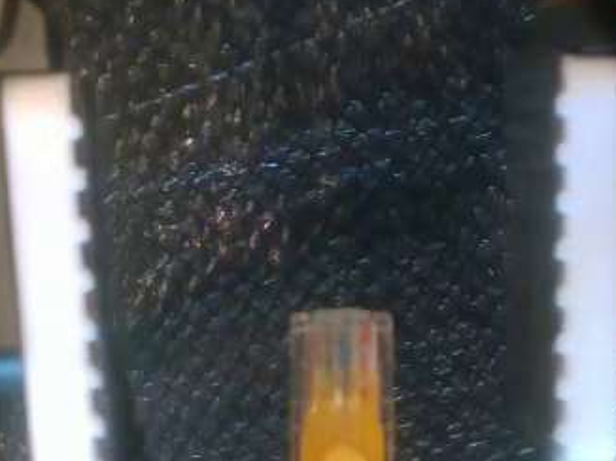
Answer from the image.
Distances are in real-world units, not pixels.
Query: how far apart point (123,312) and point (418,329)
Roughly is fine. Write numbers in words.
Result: one hundred eighteen millimetres
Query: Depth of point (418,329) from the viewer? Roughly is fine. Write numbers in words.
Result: four hundred thirty-six millimetres
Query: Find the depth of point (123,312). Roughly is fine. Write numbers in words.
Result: four hundred fifty-nine millimetres
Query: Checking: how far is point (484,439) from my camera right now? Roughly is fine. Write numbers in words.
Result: four hundred twenty-seven millimetres
